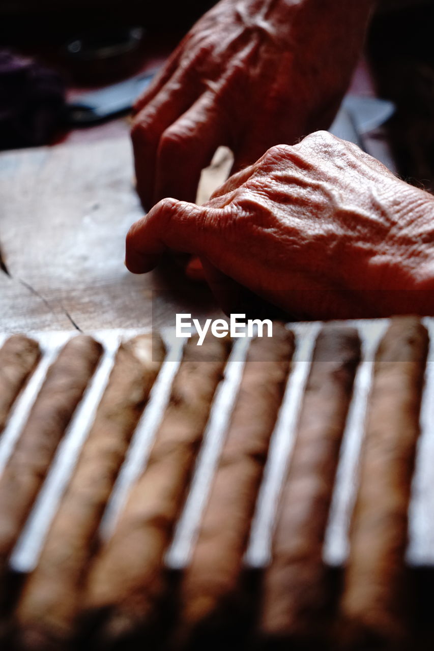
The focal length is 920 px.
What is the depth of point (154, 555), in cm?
28.7
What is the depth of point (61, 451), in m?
0.323
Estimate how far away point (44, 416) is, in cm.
32.8
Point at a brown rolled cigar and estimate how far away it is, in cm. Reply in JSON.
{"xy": [384, 492], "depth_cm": 29.1}
